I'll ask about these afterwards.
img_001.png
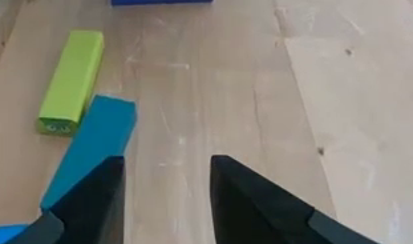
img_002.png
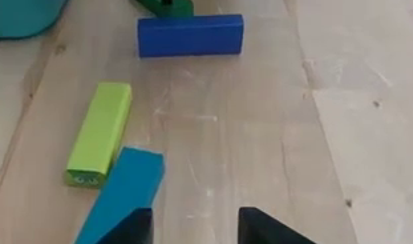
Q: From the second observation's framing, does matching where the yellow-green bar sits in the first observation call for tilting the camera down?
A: yes
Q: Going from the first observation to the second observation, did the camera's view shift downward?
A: no
